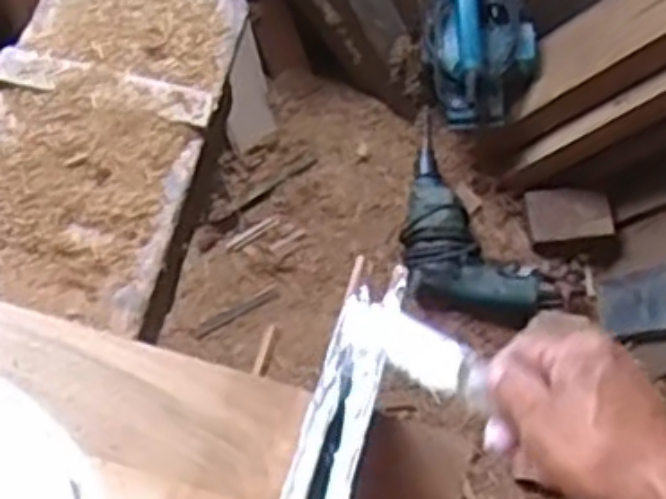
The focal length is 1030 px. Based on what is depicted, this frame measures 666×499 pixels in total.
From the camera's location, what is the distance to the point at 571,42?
134.4 cm

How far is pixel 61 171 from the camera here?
818mm

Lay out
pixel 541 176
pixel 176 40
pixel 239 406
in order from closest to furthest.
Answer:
pixel 239 406 → pixel 176 40 → pixel 541 176

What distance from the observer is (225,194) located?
4.582 feet

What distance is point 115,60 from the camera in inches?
34.06

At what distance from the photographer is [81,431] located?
2.220 ft

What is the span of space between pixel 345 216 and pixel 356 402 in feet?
2.721

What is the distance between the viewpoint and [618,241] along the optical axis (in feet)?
4.596

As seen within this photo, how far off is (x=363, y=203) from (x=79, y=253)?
679 mm

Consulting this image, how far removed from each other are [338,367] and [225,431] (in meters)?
0.123

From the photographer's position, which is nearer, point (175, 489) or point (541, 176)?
point (175, 489)

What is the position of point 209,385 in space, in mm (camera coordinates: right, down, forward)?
(-84, 92, 699)

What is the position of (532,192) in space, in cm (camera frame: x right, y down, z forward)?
(27.6, -7.9, 144.2)

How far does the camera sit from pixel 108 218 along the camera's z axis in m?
0.802

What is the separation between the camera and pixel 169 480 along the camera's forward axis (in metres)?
0.668

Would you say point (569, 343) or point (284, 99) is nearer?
point (569, 343)

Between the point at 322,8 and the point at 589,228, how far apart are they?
469 millimetres

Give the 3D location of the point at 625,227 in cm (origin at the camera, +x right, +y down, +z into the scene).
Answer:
(39.0, -3.0, 139.5)

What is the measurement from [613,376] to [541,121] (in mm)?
914

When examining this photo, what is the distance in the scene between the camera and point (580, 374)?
0.526m

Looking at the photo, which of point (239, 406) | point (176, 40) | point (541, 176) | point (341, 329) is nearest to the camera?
point (341, 329)

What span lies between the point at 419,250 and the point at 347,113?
23.5 cm

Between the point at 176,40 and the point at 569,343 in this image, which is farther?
the point at 176,40
